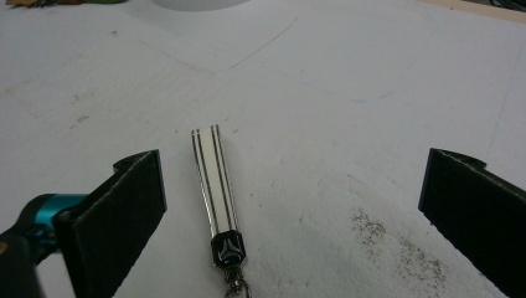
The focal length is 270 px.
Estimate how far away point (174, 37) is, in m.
0.288
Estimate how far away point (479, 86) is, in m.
0.211
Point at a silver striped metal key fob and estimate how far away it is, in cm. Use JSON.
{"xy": [228, 253], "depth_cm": 13.1}
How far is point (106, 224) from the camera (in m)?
0.061
